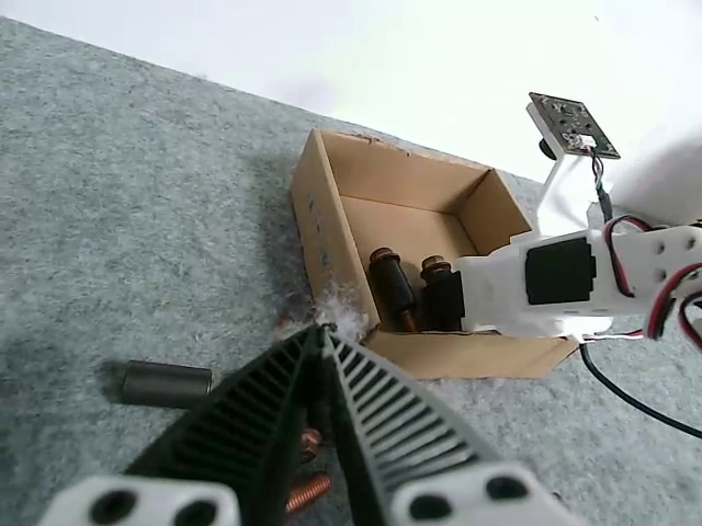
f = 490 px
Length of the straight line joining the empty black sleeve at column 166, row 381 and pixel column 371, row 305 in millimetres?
95
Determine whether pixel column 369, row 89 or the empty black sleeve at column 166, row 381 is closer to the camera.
empty black sleeve at column 166, row 381
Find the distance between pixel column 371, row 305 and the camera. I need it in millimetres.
232
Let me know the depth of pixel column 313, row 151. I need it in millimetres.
313
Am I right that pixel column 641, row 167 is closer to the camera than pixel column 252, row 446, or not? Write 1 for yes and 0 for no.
0
